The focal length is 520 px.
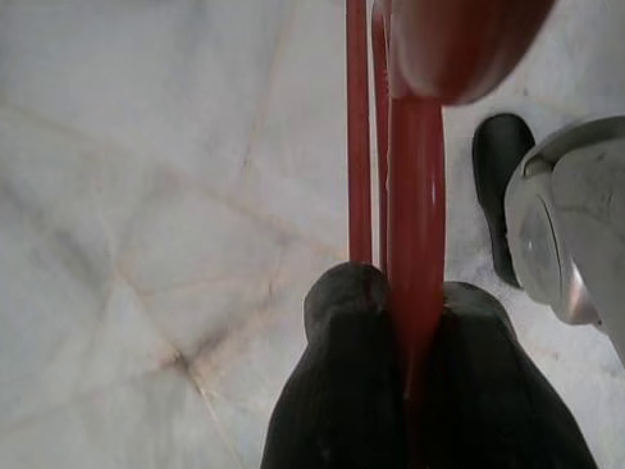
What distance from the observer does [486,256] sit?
600 millimetres

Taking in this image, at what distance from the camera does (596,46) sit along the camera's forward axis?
53.5 cm

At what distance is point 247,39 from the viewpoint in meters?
0.61

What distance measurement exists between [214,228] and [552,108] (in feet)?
1.38

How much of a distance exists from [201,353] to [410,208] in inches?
25.41

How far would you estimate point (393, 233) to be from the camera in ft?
0.25

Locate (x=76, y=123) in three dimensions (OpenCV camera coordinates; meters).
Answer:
(-0.292, -0.137, 0.669)

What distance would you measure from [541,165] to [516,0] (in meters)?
0.32

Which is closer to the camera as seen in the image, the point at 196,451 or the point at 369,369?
the point at 369,369

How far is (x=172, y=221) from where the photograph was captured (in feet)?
2.17

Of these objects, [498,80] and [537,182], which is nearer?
[498,80]

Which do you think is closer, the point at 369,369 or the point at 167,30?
the point at 369,369

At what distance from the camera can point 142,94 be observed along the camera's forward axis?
2.112 ft

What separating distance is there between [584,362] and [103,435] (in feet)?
2.09

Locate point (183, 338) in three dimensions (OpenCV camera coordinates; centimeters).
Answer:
(-16.5, 13.5, 68.4)

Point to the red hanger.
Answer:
(411, 177)

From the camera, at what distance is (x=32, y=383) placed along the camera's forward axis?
75.6 centimetres

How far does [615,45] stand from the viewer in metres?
0.53
